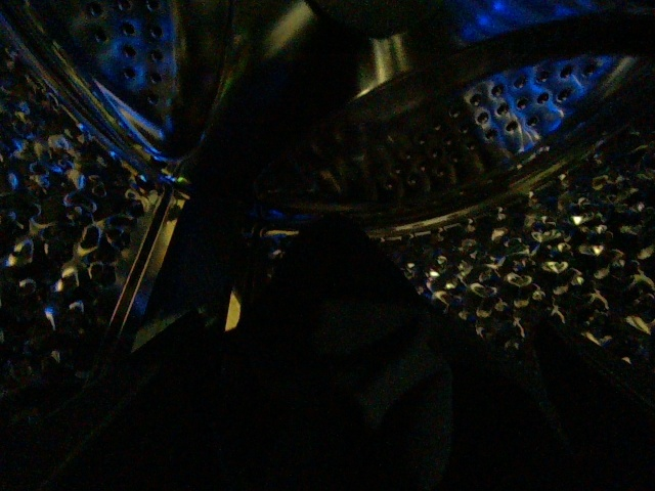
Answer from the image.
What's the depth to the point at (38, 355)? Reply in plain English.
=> The point at (38, 355) sits about 8.8 inches away.
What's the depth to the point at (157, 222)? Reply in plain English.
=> The point at (157, 222) sits about 13.1 inches away.
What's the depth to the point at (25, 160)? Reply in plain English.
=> The point at (25, 160) sits about 10.3 inches away.
